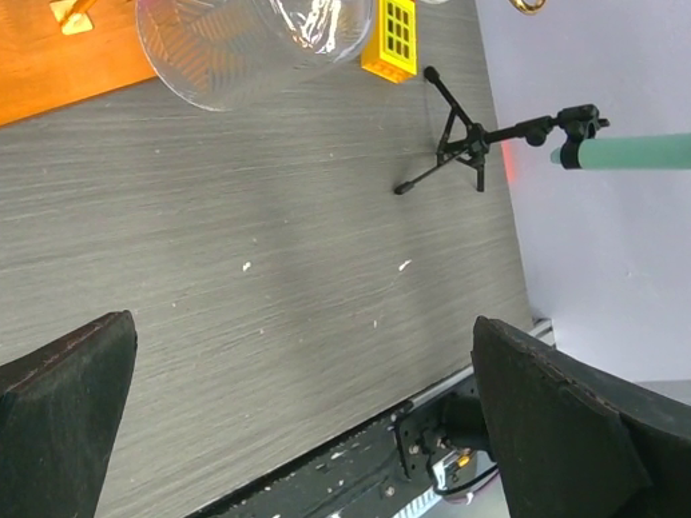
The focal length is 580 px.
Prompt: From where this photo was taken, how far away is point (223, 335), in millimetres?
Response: About 513 millimetres.

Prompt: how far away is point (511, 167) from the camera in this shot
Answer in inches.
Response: About 36.5 inches.

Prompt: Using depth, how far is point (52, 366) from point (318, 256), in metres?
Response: About 0.504 metres.

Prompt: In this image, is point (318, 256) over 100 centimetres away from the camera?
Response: No.

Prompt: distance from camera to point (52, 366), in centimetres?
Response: About 10.0 centimetres.

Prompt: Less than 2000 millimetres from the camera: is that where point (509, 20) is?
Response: Yes.

